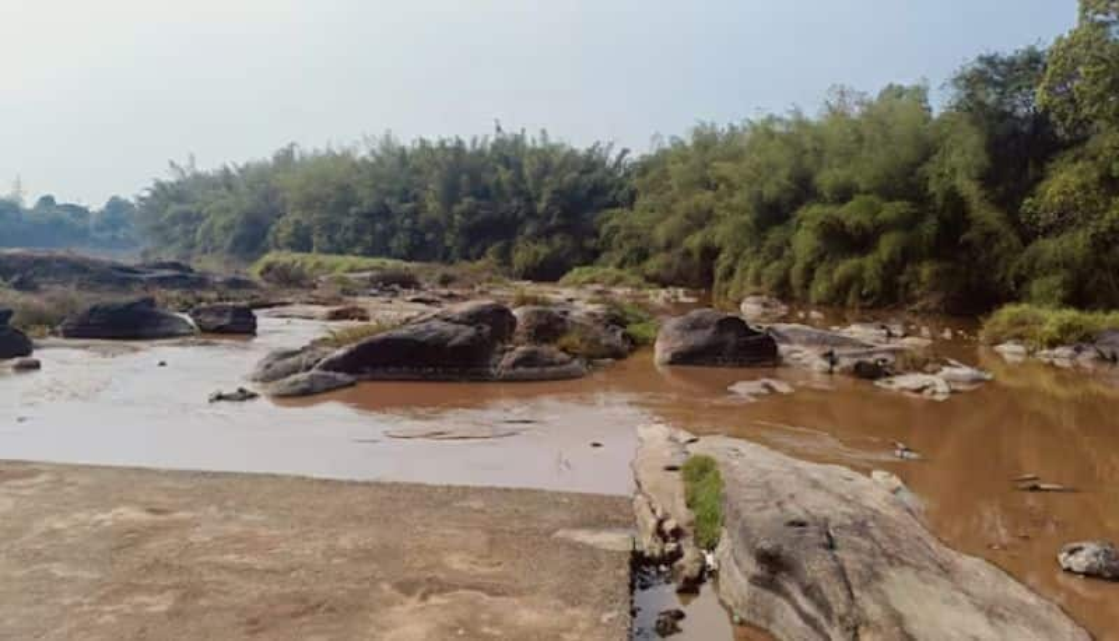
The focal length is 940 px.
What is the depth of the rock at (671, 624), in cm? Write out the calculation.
Edge pixels: (655, 619), (684, 619)
True size ≈ 15.8 cm
Size in the image = 684 - 655 = 29 px
Depth = focal length × true size / size in the image = 940 × 15.8 / 29 = 512.1 cm
